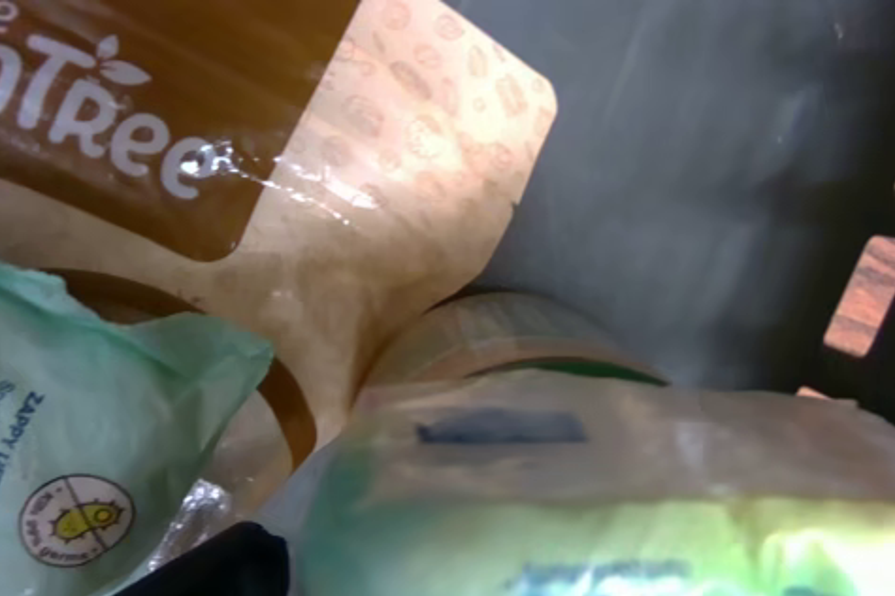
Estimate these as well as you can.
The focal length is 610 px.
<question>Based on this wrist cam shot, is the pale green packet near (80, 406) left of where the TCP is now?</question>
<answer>yes</answer>
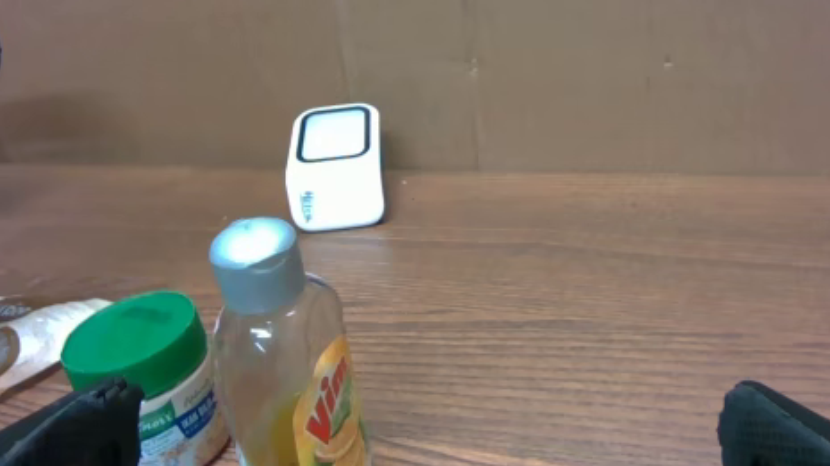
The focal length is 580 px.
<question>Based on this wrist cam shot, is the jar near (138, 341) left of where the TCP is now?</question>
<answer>yes</answer>
